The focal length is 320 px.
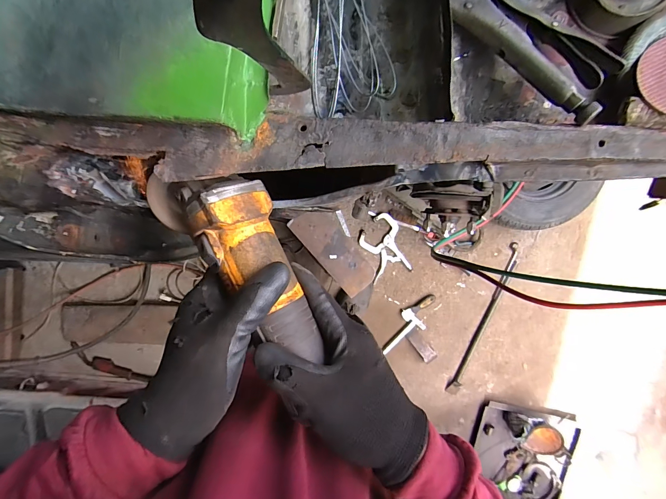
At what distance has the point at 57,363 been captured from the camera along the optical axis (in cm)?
134.0

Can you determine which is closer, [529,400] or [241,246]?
[241,246]

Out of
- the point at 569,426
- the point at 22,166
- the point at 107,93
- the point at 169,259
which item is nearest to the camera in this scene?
the point at 107,93

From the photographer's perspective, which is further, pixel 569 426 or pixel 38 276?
pixel 569 426

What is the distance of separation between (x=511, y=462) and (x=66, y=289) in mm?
2078

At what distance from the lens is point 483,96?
306 mm

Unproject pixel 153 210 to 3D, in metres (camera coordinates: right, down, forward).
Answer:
(-0.171, -0.037, 0.310)

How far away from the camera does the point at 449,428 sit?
1.46m

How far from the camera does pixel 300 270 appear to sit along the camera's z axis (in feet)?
0.99

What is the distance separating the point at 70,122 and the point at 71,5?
7.6cm

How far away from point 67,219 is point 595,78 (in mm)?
489

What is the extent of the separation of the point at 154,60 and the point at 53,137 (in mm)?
105

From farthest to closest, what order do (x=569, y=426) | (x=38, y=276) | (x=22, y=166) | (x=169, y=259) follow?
(x=569, y=426) → (x=38, y=276) → (x=169, y=259) → (x=22, y=166)

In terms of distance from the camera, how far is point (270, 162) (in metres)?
0.26

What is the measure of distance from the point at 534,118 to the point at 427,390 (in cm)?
138.0

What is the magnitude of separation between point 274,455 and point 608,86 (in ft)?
1.38

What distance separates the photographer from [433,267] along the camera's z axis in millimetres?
1341

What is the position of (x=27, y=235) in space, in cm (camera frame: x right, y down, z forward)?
(-27.3, -1.3, 29.0)

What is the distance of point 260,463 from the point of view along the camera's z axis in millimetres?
257

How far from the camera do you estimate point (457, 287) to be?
135.8cm

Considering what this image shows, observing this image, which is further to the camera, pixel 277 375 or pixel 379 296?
pixel 379 296

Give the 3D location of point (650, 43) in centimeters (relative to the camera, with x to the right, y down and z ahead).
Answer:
(25.6, -16.6, 26.1)

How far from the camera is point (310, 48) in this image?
34.9 cm
